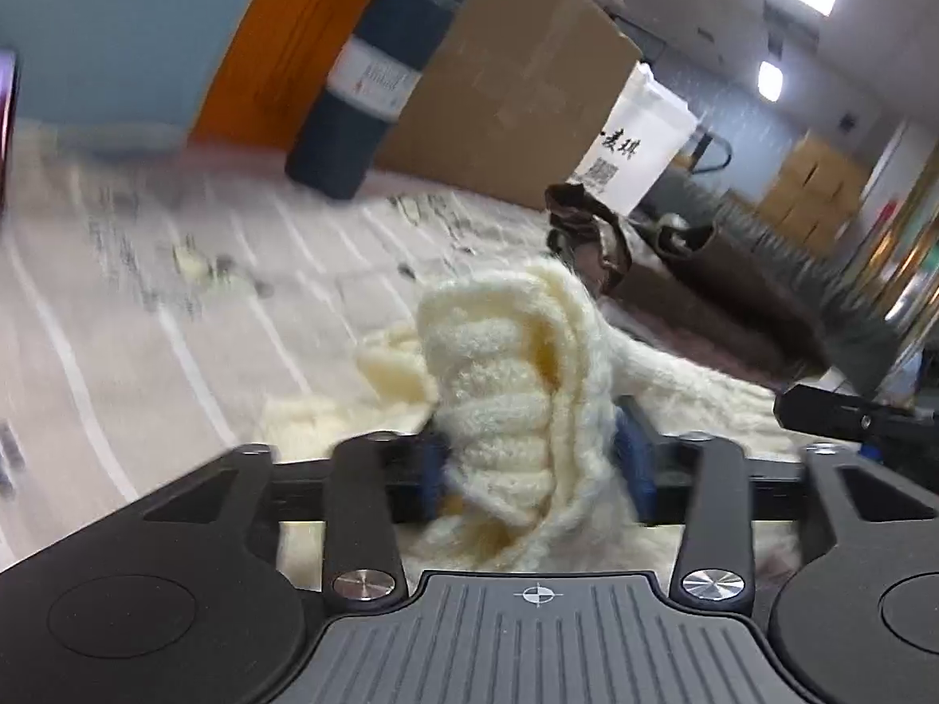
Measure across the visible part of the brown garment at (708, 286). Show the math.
Physical size: about 28.7 cm
Opposite edges: (548, 209), (820, 340)
Apparent size = sqrt((820 - 548)^2 + (340 - 209)^2) = 302 px
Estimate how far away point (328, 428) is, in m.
0.178
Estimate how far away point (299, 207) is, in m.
0.382
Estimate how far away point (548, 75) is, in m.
0.700
